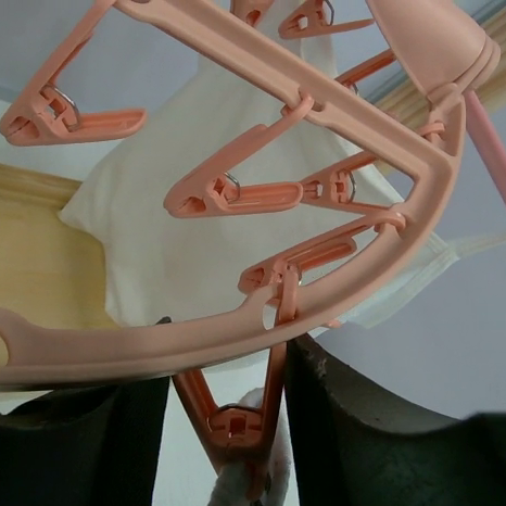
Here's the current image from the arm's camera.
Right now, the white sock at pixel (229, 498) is 5.7 centimeters from the gripper tips.
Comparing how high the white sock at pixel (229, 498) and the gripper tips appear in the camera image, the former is lower.
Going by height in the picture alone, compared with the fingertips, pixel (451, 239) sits higher.
